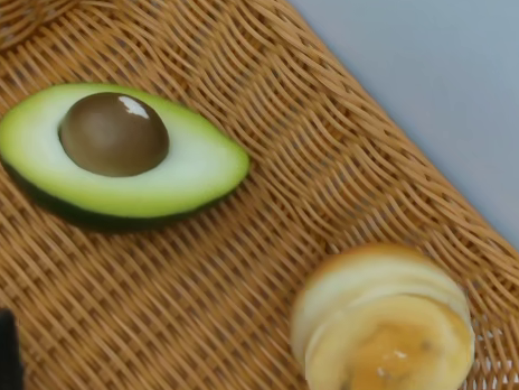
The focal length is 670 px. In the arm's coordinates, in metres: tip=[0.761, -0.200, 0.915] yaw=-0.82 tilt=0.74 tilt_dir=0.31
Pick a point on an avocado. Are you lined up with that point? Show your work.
Avocado: pixel (119, 152)
Where the gripper would land if lowered straight down: (134, 350)
Gap right in the image ≈ -0.016 m
Gap up in the image ≈ 0.065 m
Image right, in the arm's axes = (cos(yaw), sin(yaw)) = (cos(-0.82), sin(-0.82)) = (0.682, -0.731)
Image up, in the arm's axes = (-sin(yaw), cos(yaw)) = (0.731, 0.682)
Move = gap right × image right + gap up × image up = -0.016 × (0.682, -0.731) + 0.065 × (0.731, 0.682) = (0.037, 0.056) m
Goal = tip + move = (0.761, -0.200) + (0.037, 0.056) = (0.798, -0.144) m
Distance to move = √(0.037² + 0.056²) = 0.067 m
Lined up (within 0.02 m)? 0.067 ≥ 0.02, so no
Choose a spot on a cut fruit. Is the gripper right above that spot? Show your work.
Cut fruit: pixel (388, 345)
Where the gripper would land if lowered straight down: (134, 350)
Gap right in the image ≈ 0.076 m
Gap up in the image ≈ 0.000 m
Image right, in the arm's axes = (cos(yaw), sin(yaw)) = (cos(-0.82), sin(-0.82)) = (0.682, -0.731)
Image up, in the arm's axes = (-sin(yaw), cos(yaw)) = (0.731, 0.682)
Move = gap right × image right + gap up × image up = 0.076 × (0.682, -0.731) + 0.000 × (0.731, 0.682) = (0.052, -0.056) m
Goal = tip + move = (0.761, -0.200) + (0.052, -0.056) = (0.813, -0.256) m
Distance to move = √(0.052² + (-0.056)²) = 0.076 m
Lined up (within 0.02 m)? 0.076 ≥ 0.02, so no
